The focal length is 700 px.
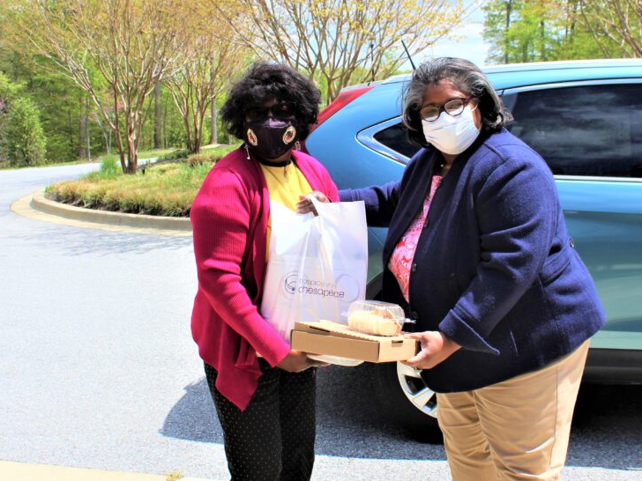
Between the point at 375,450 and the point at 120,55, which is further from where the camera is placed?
the point at 120,55

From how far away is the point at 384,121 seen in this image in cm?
338

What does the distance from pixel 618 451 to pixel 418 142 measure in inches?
79.4

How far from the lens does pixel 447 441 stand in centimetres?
228

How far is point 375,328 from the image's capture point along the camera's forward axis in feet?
5.90

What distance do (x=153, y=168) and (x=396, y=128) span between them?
16.3 meters

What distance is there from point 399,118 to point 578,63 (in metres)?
0.95

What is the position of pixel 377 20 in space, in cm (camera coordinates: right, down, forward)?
(91, -352, 1093)

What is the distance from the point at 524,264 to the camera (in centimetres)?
180

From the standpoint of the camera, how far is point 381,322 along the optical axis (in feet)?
5.93

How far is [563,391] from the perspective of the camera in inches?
79.6

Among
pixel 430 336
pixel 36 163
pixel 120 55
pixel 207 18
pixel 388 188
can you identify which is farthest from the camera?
pixel 36 163

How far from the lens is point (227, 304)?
1942 millimetres

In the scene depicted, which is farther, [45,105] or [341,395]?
[45,105]

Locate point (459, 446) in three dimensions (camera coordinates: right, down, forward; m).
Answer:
(0.44, 0.65, 2.25)

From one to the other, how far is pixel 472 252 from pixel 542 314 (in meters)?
0.27

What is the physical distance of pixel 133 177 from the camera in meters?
15.0

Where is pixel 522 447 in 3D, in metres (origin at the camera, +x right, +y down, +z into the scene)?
(0.57, 0.59, 2.02)

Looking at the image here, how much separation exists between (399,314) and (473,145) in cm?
55

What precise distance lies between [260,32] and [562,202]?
9.34m

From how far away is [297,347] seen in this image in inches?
73.3

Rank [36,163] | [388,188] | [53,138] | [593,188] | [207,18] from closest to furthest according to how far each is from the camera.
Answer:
[388,188], [593,188], [207,18], [36,163], [53,138]
